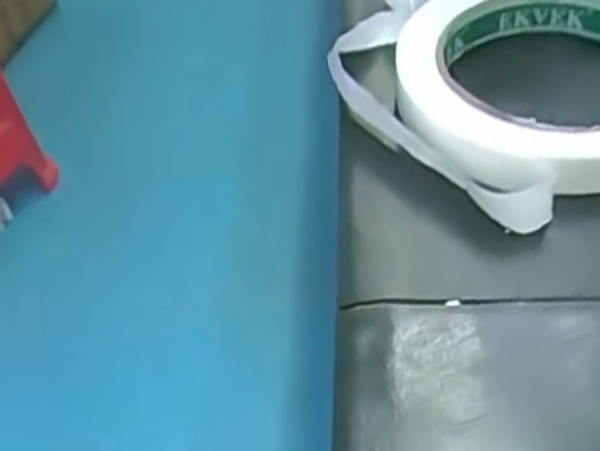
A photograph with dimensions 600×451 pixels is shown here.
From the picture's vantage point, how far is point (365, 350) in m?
0.226

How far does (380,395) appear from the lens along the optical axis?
21.4cm

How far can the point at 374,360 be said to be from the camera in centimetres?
22.2

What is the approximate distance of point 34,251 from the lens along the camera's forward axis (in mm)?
1267

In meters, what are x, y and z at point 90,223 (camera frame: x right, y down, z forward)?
(-0.300, -0.001, 1.269)

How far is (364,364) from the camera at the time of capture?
0.727 feet

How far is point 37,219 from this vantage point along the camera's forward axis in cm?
125.5

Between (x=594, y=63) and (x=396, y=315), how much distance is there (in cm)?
14.9

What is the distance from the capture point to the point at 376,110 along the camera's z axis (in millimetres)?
280

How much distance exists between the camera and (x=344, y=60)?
31.7 centimetres

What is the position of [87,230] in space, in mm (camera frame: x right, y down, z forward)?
(-306, 8, 1273)

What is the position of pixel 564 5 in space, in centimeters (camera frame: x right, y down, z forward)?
(9.8, -8.1, 32.1)

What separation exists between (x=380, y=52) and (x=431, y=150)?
7.1 centimetres

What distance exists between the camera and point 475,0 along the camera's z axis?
322 millimetres
